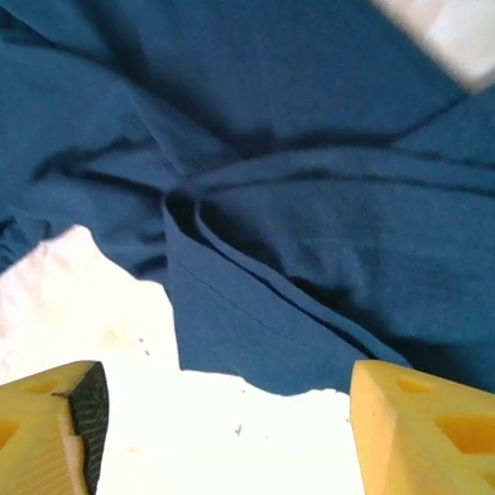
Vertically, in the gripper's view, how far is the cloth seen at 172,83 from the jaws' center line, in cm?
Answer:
1.5 up
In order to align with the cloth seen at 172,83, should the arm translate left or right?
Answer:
left
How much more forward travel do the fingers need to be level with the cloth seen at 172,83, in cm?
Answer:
18.2
